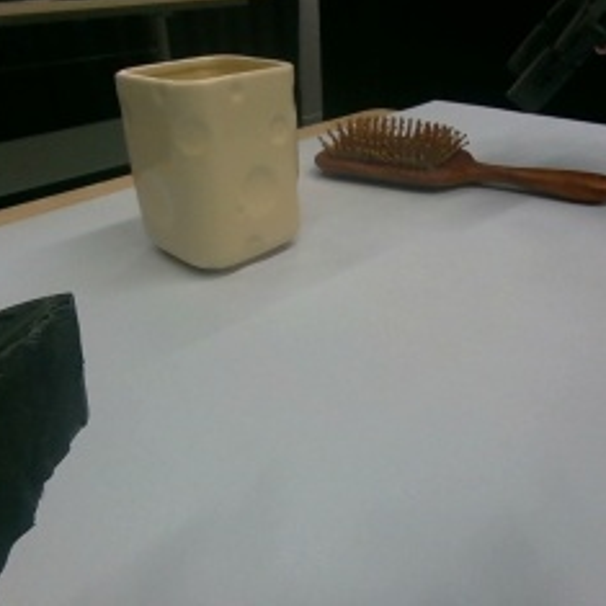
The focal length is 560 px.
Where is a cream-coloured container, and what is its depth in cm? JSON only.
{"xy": [210, 104], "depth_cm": 28.6}
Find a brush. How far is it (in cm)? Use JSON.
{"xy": [385, 148], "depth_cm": 45.2}
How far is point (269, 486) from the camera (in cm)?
19.8
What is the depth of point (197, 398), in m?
0.241
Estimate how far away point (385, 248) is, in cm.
36.0
